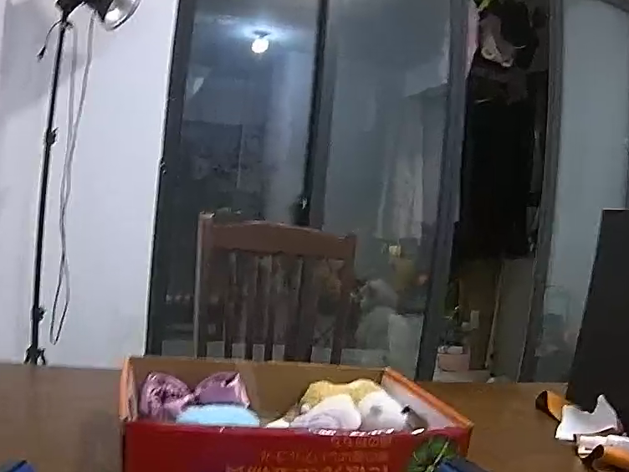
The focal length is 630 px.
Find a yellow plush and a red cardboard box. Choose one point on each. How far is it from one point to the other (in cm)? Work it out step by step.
Yellow plush: at (321, 388), depth ≈ 72.8 cm
Red cardboard box: at (163, 456), depth ≈ 51.0 cm
Gap in the image plane ≈ 16.3 cm
Depth gap = 72.8 - 51.0 = 21.8 cm
Total distance = √(gap in the image plane² + depth gap²) = √(16.3² + 21.8²) = 27.2 cm
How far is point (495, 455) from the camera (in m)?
0.681
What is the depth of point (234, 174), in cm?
232.0
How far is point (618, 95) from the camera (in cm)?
249.2
